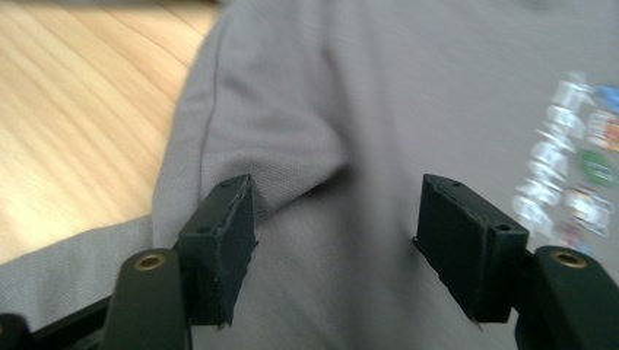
### In this image, is point (219,19) over 23 centimeters away from the camera? Write 1 for yes and 0 for no.
0

### From where the camera sits, does point (517,129) lie nearer than point (583,44)? Write 1 for yes and 0 for no.
1

### What's the range from the camera to point (31,63)? Round it.
The estimated depth of point (31,63) from the camera is 11 centimeters.

### Compute the depth of point (549,234) in camera coordinates. Round it.
Point (549,234) appears at a camera distance of 13 centimeters.

### Range to point (132,124)? Round it.
The range from the camera to point (132,124) is 11 centimeters.

